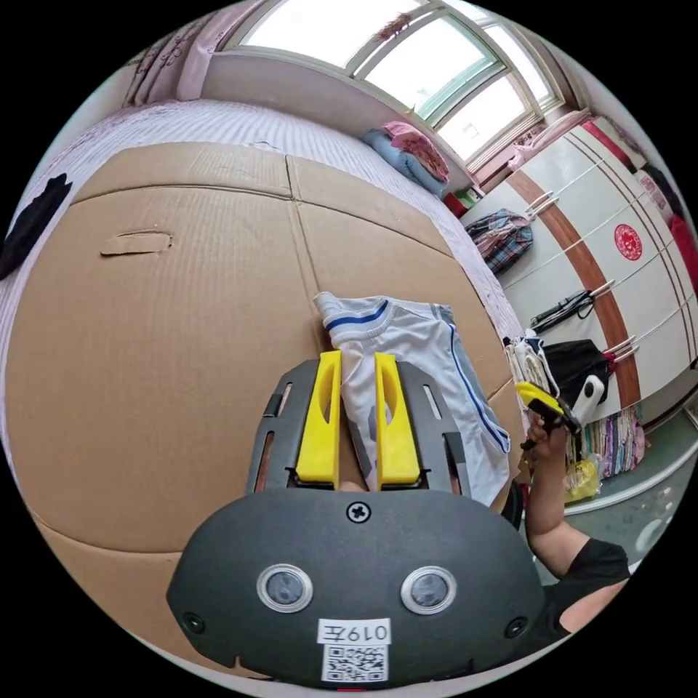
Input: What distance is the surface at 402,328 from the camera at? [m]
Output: Approximately 0.338 m.
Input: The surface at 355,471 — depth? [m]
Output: Approximately 0.229 m.
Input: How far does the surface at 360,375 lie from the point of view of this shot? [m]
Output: Its depth is about 0.261 m.
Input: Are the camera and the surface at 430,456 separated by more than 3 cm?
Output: Yes.
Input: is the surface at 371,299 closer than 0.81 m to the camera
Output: Yes.
